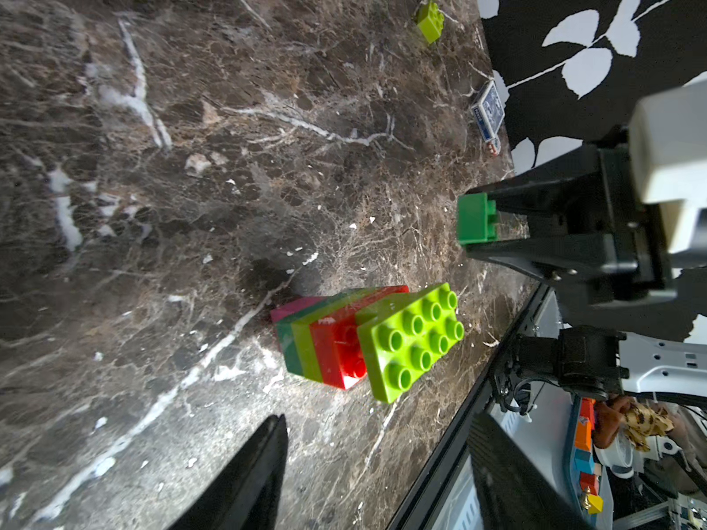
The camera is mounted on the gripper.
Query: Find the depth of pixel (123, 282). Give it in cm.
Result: roughly 17.3 cm
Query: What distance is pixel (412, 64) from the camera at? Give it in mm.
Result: roughly 384 mm
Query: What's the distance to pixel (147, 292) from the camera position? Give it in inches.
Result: roughly 7.1 in
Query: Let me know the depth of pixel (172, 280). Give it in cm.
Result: roughly 18.8 cm
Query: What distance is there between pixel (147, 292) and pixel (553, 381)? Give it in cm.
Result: roughly 53.1 cm
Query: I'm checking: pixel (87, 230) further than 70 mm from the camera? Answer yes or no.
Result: yes
